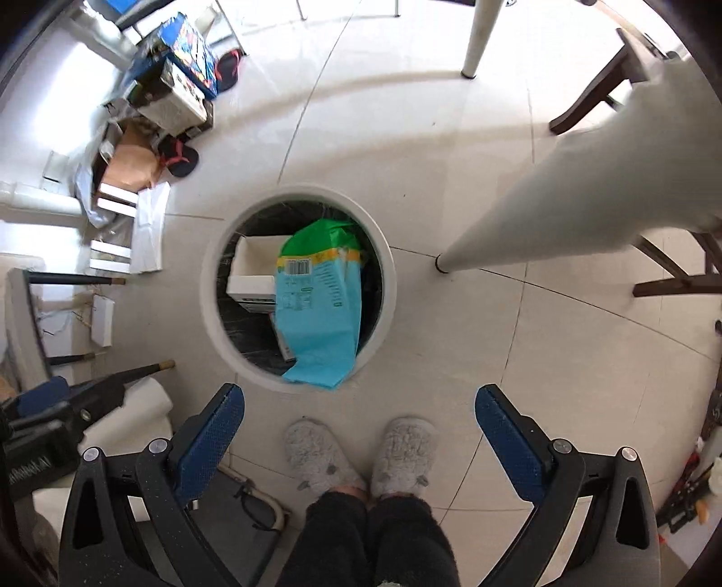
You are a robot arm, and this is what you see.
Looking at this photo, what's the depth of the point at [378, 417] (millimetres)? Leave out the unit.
582

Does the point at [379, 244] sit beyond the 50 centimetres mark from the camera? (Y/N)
N

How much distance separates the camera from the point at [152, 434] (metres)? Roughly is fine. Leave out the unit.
0.47

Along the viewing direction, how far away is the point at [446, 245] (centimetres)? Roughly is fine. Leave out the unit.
56

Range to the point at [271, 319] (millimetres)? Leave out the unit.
408

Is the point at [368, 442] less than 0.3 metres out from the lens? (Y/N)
N

